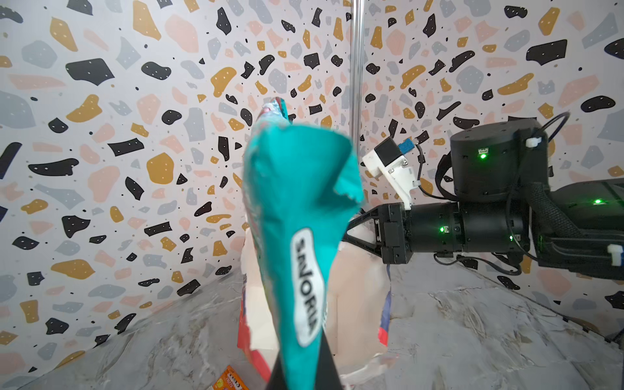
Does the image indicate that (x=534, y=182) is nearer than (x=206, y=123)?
Yes

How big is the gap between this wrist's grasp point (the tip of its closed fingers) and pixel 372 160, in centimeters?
24.0

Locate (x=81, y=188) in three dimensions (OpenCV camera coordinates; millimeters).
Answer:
(-437, -32, 421)

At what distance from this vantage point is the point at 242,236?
684 millimetres

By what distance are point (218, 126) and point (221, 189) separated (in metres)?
0.154

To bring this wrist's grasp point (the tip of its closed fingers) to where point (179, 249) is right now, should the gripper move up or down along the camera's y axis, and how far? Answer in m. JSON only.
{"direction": "down", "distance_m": 0.059}

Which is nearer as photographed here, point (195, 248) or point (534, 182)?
point (534, 182)

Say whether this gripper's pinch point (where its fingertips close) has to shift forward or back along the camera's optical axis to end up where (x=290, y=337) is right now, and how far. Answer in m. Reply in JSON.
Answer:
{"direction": "back", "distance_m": 0.037}

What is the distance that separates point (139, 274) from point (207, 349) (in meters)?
0.243

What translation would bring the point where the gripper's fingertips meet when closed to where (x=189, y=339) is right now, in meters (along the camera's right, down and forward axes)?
(-0.270, 0.237, 0.407)

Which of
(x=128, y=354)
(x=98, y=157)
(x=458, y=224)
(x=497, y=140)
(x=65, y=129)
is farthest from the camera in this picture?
(x=128, y=354)

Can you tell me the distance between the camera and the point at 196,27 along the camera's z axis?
1.494 ft

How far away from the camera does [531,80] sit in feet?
1.527

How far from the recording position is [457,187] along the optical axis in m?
0.229

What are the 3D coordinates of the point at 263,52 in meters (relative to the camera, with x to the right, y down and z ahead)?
(-0.113, -0.361, 0.551)

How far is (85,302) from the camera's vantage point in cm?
48.1

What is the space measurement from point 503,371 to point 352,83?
31.29 inches

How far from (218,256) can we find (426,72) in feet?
2.530

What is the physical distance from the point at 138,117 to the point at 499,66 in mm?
789

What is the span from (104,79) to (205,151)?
0.206 meters

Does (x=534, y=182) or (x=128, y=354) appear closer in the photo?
(x=534, y=182)

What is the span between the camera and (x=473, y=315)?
0.499 meters

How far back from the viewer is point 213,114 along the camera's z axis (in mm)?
526

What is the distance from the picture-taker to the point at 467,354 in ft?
1.428

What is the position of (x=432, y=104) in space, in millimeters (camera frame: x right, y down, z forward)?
(354, -266, 617)

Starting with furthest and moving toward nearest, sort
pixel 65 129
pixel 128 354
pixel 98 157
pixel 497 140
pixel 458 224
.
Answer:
pixel 128 354, pixel 98 157, pixel 65 129, pixel 458 224, pixel 497 140

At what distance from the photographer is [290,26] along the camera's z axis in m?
0.572
